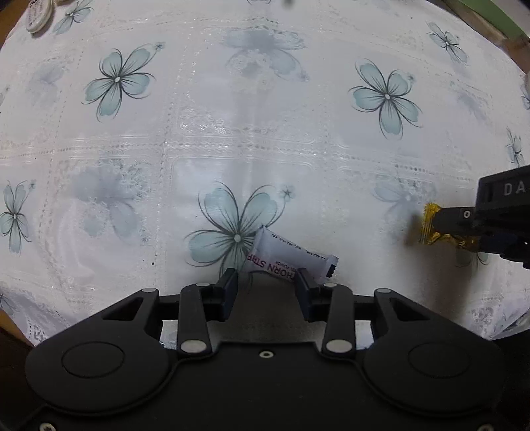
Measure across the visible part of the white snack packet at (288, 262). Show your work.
True size ≈ 6.2 cm
Edges: (251, 247), (328, 278)
Apparent size = √((328 - 251)² + (278 - 247)²) = 83 px
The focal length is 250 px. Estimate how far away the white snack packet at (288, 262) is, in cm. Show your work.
Distance from the camera = focal length × true size / apparent size = 250 × 6.2 / 83 = 18.7 cm
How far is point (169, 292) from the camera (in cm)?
17.3
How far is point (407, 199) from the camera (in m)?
0.19
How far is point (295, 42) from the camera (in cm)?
18.5
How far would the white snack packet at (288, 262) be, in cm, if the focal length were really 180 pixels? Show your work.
Distance from the camera = focal length × true size / apparent size = 180 × 6.2 / 83 = 13.4 cm
